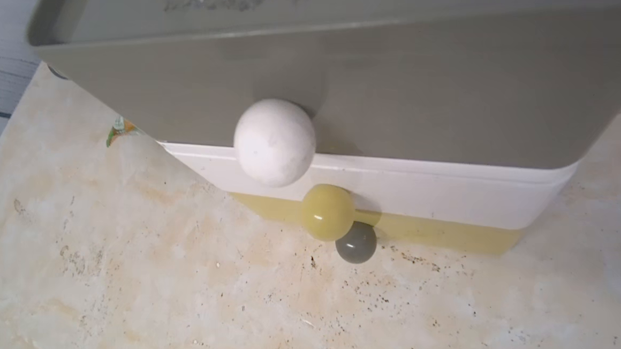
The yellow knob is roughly 2.8 centimeters across.
